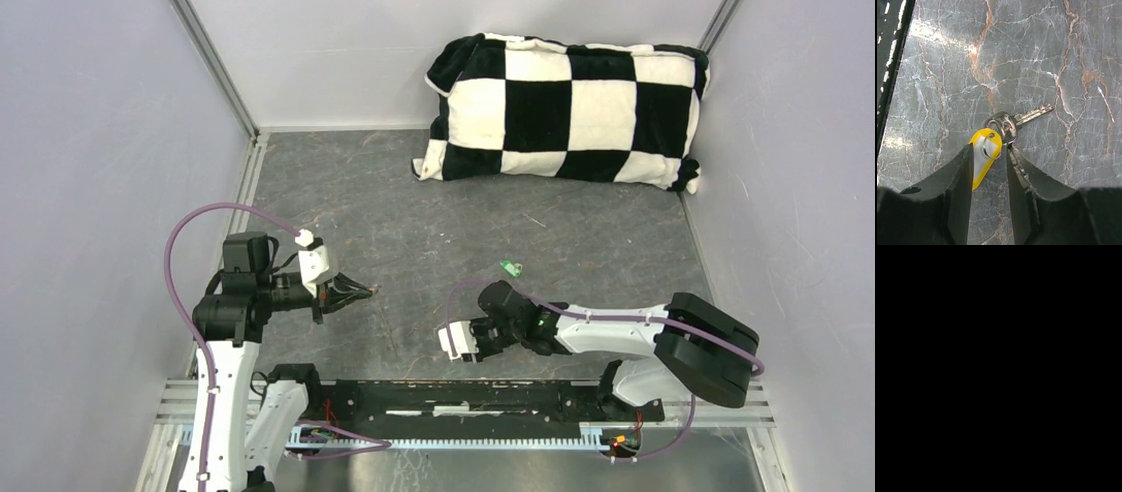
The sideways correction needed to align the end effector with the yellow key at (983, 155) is 5 mm left.
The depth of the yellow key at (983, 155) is 149 mm.
